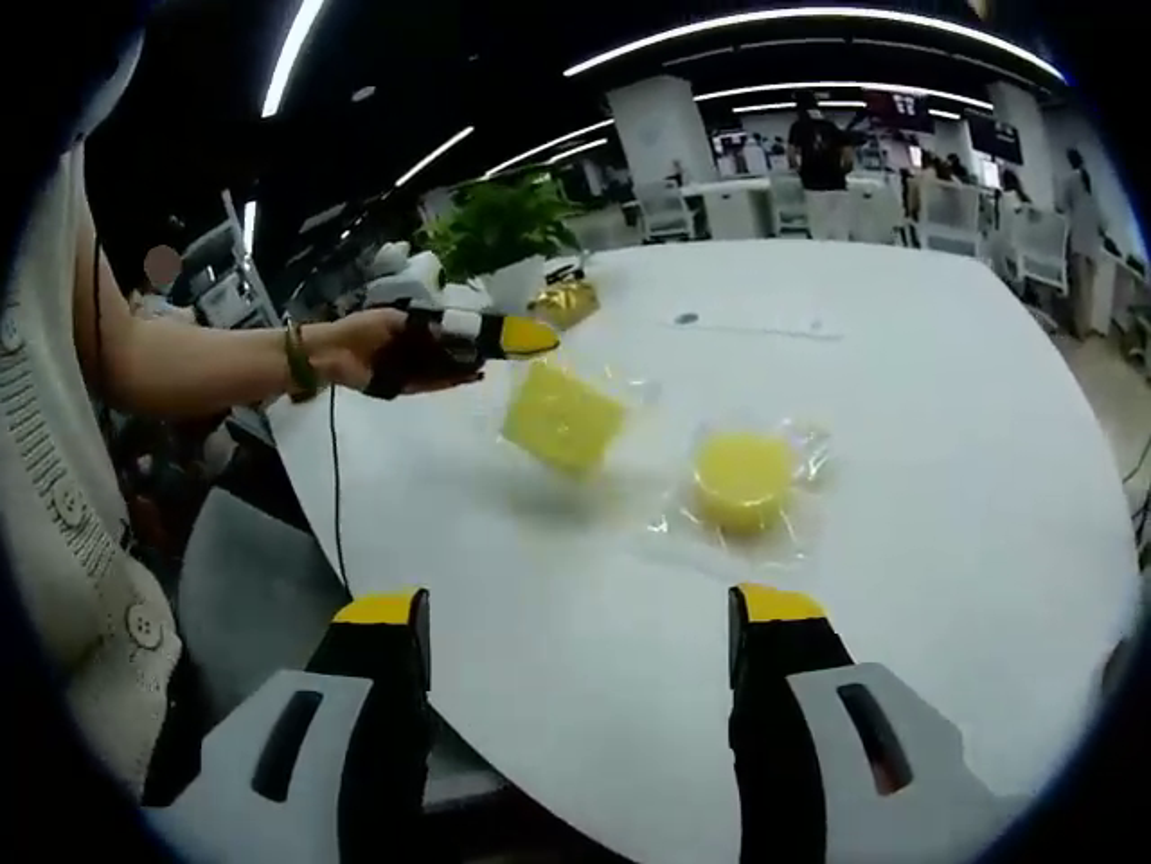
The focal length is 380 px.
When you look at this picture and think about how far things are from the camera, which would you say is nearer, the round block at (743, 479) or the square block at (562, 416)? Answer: The round block.
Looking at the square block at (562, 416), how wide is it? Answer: 0.095 m.
